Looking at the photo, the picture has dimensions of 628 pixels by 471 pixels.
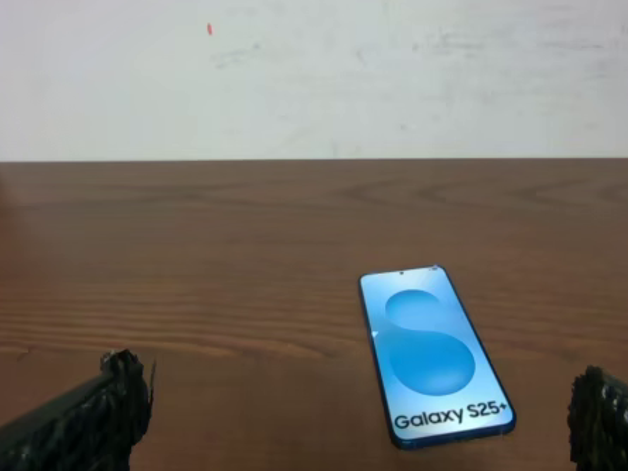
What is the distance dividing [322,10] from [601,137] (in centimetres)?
38.0

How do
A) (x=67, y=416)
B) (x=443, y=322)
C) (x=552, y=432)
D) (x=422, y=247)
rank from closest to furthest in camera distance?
1. (x=67, y=416)
2. (x=552, y=432)
3. (x=443, y=322)
4. (x=422, y=247)

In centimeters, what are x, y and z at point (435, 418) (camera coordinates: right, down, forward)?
(7.1, 10.7, 26.2)

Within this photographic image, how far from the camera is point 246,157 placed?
2.057 ft

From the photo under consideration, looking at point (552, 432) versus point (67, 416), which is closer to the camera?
point (67, 416)

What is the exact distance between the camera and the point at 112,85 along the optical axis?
603 millimetres

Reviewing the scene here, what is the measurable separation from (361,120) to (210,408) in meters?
0.399

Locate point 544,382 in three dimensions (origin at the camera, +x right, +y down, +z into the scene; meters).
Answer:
(0.149, 0.096, 0.283)

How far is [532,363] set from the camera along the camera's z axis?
299 millimetres

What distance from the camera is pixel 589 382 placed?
0.289 feet

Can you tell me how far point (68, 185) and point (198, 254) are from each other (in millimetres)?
270

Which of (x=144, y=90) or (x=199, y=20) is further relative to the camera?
(x=144, y=90)

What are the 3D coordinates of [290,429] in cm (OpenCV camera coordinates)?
(-1.4, 11.7, 27.8)

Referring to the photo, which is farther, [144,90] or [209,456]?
[144,90]

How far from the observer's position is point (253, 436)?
10.91 inches

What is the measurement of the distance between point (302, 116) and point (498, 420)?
43.6 cm

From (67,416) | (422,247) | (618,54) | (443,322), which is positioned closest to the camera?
(67,416)

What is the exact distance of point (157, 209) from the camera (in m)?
0.534

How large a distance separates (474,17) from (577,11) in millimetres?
114

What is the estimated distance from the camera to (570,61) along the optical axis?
50.7cm

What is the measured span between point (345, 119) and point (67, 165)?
0.392 metres

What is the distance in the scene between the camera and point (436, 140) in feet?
1.893

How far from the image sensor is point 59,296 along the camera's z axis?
16.18 inches
